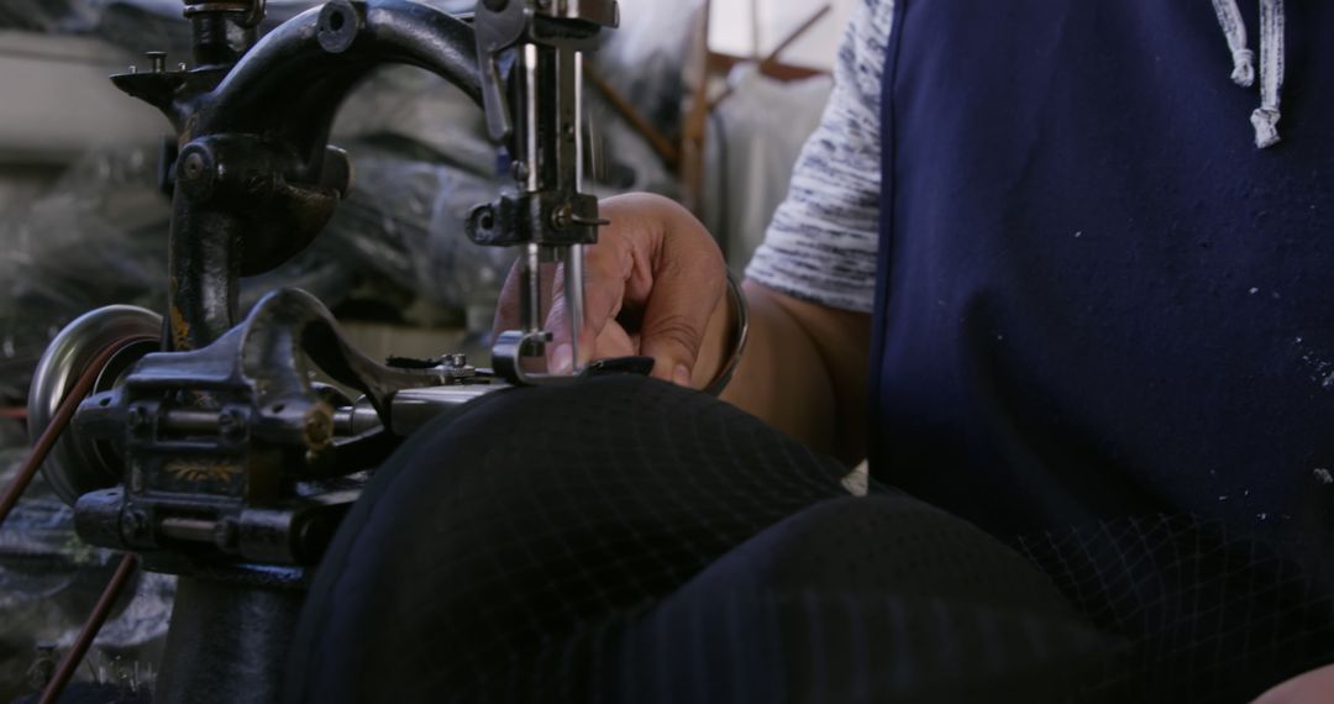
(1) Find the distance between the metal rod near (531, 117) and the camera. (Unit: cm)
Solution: roughly 86.4 centimeters
